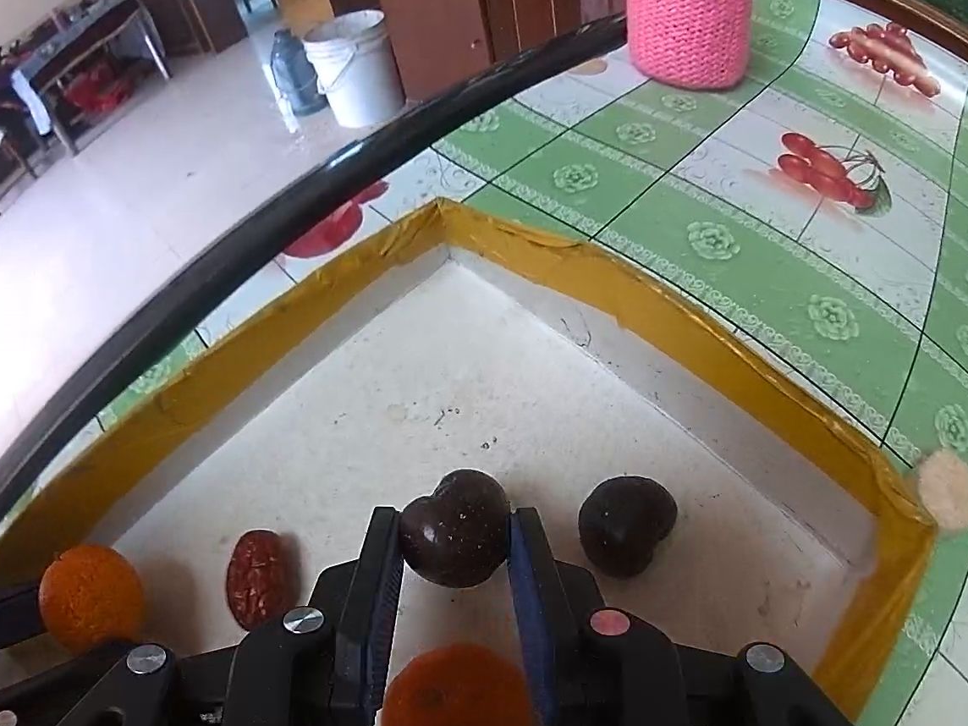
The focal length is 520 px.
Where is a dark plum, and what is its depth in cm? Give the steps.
Position in the image: (456, 530)
Endpoints: (411, 568), (506, 497)
Size in pixels = sqrt((506 - 411)^2 + (568 - 497)^2) = 119 px
True size ≈ 2.8 cm
Distance from the camera = focal length * true size / size in pixels = 520 * 2.8 / 119 = 12.2 cm
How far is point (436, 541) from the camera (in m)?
0.113
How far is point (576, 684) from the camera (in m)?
0.068
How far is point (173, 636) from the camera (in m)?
0.138
